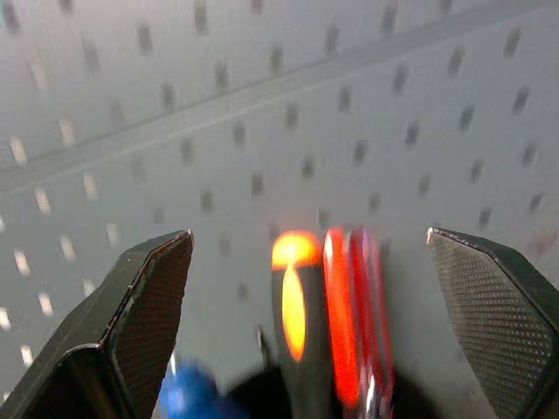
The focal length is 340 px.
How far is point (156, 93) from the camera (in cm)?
16.3
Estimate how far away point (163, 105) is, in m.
0.164
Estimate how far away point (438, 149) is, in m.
0.169
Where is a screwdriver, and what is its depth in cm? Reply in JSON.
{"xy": [298, 279], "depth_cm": 14.9}
